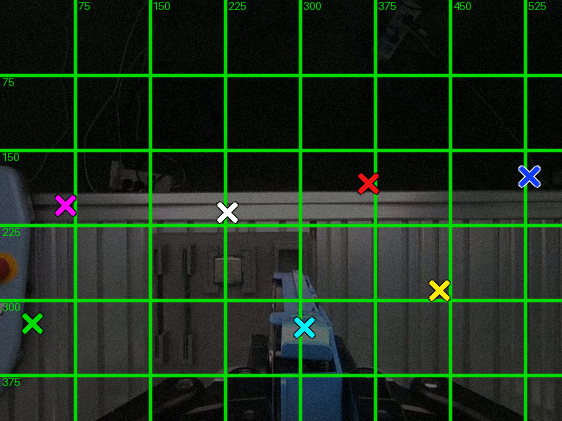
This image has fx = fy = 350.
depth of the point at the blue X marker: 130cm
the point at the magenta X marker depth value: 45cm
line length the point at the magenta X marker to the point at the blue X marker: 149cm
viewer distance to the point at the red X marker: 129cm
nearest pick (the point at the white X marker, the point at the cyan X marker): The point at the cyan X marker
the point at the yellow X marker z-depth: 45cm
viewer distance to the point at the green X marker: 45cm
